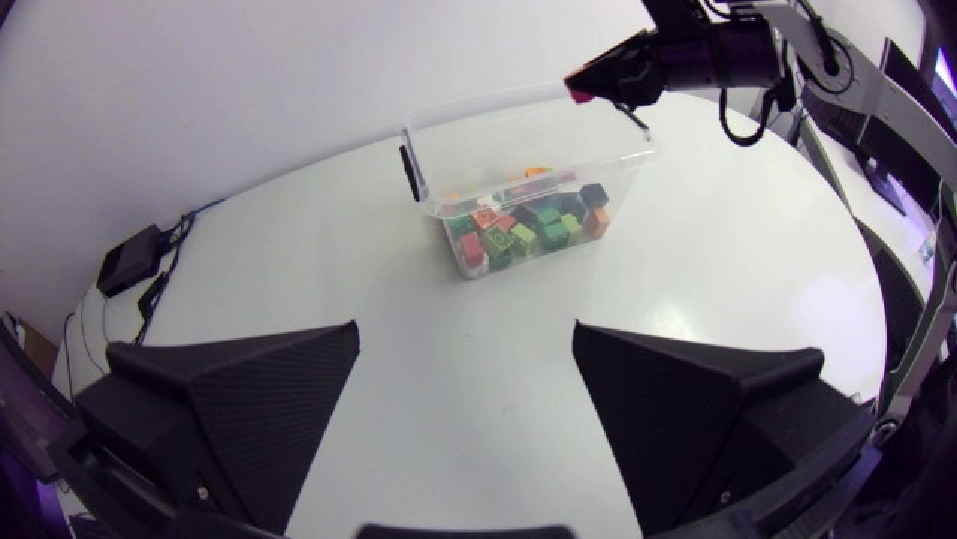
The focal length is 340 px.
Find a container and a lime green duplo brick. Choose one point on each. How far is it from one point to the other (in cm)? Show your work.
Container: at (524, 159), depth ≈ 50.9 cm
Lime green duplo brick: at (524, 237), depth ≈ 41.3 cm
Offset in the image plane ≈ 12.4 cm
Depth offset = 50.9 - 41.3 = 9.6 cm
Distance = √(offset in the image plane² + depth offset²) = √(12.4² + 9.6²) = 15.7 cm
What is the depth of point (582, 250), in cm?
47.2
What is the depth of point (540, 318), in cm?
41.6
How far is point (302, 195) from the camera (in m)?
0.602
